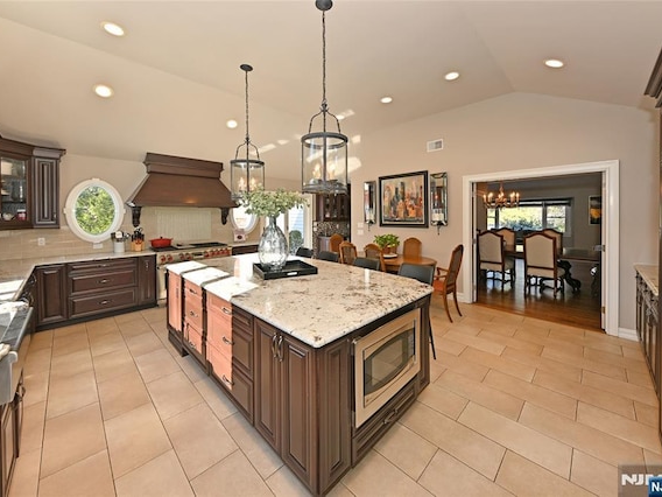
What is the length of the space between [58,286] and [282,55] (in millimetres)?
4007

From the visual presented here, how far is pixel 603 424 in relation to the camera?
2.10 metres

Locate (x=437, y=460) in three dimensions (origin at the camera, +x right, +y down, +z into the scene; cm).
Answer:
(63, 126, 178)

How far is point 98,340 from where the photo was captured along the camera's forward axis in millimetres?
3389

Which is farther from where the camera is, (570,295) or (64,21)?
(570,295)

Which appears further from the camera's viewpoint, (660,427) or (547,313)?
(547,313)

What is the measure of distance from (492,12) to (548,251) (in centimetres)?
418

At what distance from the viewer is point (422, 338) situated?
7.41ft

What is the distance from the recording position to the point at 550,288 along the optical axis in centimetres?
588

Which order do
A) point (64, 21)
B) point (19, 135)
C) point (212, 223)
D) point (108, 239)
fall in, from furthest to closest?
1. point (212, 223)
2. point (108, 239)
3. point (19, 135)
4. point (64, 21)

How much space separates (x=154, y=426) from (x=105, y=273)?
9.79 feet

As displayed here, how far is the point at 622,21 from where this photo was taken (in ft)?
6.58

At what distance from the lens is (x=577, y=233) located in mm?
8801

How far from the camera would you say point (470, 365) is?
9.47 feet

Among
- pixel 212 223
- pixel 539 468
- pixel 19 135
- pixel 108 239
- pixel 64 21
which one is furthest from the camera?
pixel 212 223

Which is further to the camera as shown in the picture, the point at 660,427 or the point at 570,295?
the point at 570,295

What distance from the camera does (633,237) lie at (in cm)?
350

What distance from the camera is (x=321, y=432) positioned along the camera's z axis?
1429 millimetres

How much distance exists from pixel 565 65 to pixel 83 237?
6.43m

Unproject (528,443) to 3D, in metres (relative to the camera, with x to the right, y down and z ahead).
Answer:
(1.25, 1.24, 1.92)

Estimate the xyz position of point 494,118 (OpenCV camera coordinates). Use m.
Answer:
(2.36, -1.88, 4.35)

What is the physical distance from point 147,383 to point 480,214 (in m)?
7.13

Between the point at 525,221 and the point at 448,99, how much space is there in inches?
309
